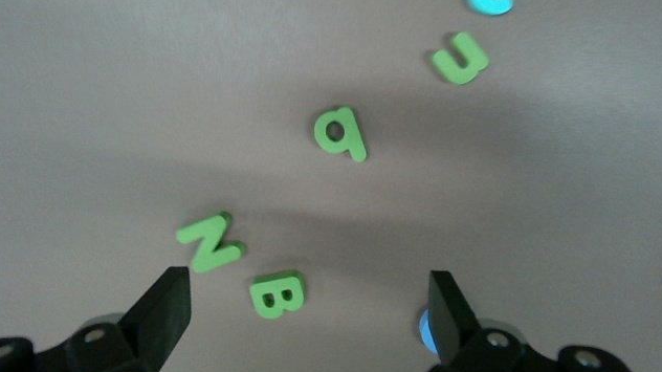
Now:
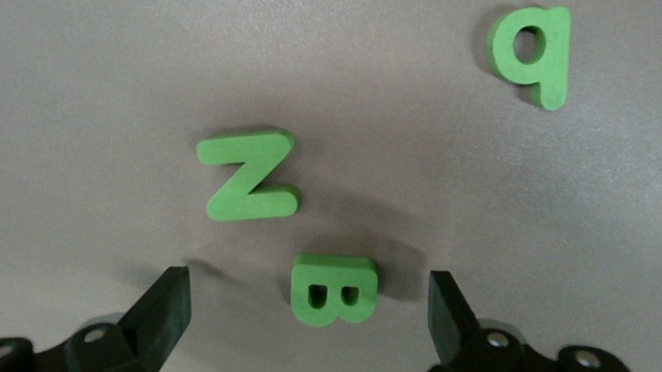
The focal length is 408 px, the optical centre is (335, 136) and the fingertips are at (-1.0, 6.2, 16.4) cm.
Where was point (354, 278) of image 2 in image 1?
[287, 284]
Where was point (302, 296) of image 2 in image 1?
[260, 302]
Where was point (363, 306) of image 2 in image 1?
[297, 299]
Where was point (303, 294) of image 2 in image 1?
[260, 301]
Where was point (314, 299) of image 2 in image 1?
[267, 302]
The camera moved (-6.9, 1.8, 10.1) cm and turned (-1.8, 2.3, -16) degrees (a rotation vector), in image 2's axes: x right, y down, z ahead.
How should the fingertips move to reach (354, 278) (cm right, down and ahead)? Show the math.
Same point in image 1: (287, 284)
Lens distortion: small
Without the rotation = (287, 284) rotated by (1.8, -2.3, 16) degrees = (234, 250)
Disparity in x = 234 - 354 = -120 px
Pixels from centre = 234 - 335 = -101 px
Depth = (focal length × move right - pixels from centre × move ahead) / disparity = (408 × (-6.9) - (-101) × 10.1) / (-120) = (-2815.2 - (-1020.1)) / (-120) = -1795.1 / (-120) = 15.0 cm
Right of the camera = (x - centre x) × depth / focal length = (354 - 335) × 15.0 / 408 = 0.7 cm
Down from the camera = (y - centre y) × depth / focal length = (278 - 136) × 15.0 / 408 = 5.2 cm
From the fingertips = (right, down, depth) - fingertips = (0.7, 5.2, 15.0) - (-1.0, 6.2, 16.4) = (1.7, -1.0, -1.4) cm
Is that point where the fingertips would close? maybe
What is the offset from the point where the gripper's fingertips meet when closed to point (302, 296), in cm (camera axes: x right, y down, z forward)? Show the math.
Same point in image 1: (260, 302)
Lens distortion: small
Without the rotation = (260, 302) rotated by (1.8, -2.3, 16) degrees = (203, 260)
Disparity in x = 203 - 302 = -99 px
Pixels from centre = 203 - 335 = -132 px
Depth = (focal length × move right - pixels from centre × move ahead) / disparity = (408 × (-6.9) - (-132) × 10.1) / (-99) = (-2815.2 - (-1333.2)) / (-99) = -1482 / (-99) = 15.0 cm
Right of the camera = (x - centre x) × depth / focal length = (302 - 335) × 15.0 / 408 = -1.2 cm
Down from the camera = (y - centre y) × depth / focal length = (296 - 136) × 15.0 / 408 = 5.9 cm
From the fingertips = (right, down, depth) - fingertips = (-1.2, 5.9, 15.0) - (-1.0, 6.2, 16.4) = (-0.2, -0.3, -1.4) cm
Is that point where the fingertips would close? yes
